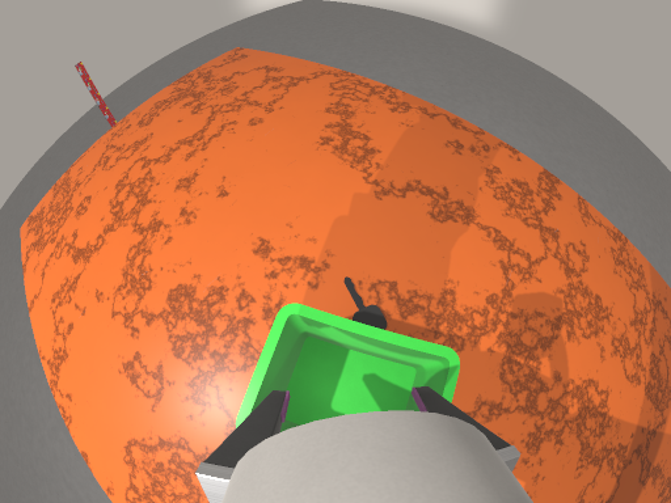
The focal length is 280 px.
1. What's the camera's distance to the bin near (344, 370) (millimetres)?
195
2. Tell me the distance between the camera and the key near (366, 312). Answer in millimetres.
215
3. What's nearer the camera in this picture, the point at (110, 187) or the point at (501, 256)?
point at (501, 256)
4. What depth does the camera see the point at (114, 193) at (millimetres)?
298
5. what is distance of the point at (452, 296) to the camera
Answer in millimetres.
221
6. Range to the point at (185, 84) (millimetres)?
430
